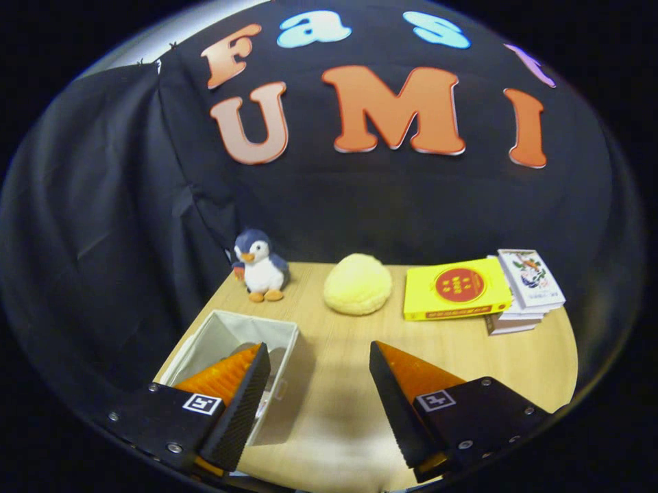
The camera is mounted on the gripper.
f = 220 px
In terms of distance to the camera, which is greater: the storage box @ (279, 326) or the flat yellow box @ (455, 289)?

My answer is the flat yellow box.

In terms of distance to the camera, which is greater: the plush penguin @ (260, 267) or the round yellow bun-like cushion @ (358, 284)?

My answer is the plush penguin.

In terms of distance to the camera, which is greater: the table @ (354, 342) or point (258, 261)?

My answer is point (258, 261).

